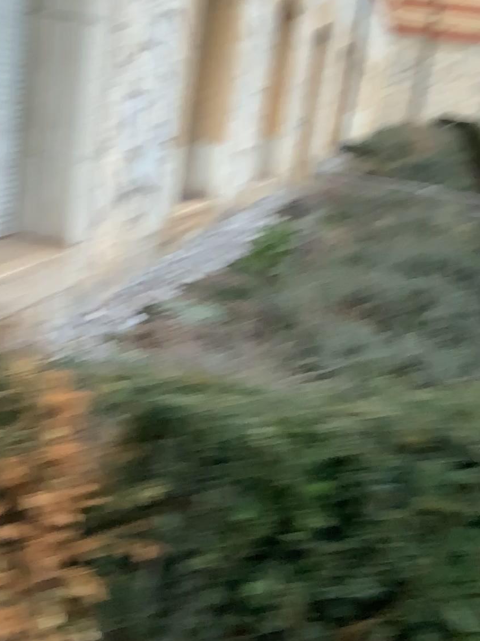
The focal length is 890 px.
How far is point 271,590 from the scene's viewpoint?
164cm

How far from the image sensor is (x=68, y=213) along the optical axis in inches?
181

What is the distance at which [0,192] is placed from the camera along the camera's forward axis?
4.14m

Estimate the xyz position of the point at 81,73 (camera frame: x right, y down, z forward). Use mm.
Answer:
(-794, -1230, 4452)

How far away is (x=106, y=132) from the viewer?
4.57 m

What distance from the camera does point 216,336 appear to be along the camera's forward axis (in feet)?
12.8

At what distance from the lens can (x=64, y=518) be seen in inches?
67.1

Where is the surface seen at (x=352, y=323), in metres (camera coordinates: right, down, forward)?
(0.52, 0.02, 4.23)

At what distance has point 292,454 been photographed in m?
1.54

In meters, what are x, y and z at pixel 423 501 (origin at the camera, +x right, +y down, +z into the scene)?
(0.32, 0.32, 1.59)

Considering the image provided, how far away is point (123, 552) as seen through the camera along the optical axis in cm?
178

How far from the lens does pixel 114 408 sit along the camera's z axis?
172 cm

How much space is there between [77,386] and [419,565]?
71cm
